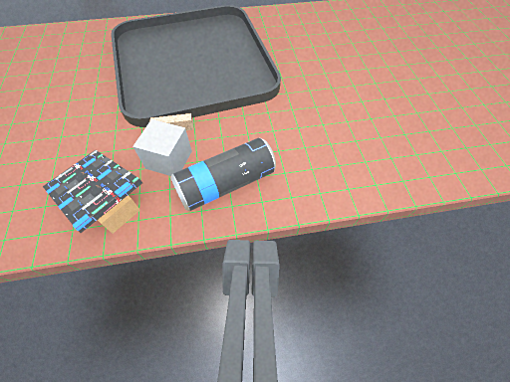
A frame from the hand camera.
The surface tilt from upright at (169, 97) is 90 degrees.
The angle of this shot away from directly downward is 30 degrees.
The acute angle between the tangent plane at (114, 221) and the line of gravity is 1 degree.
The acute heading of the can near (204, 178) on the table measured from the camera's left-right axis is 29 degrees.
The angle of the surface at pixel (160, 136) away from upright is 90 degrees.
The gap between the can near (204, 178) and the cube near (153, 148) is 0.6 inches.
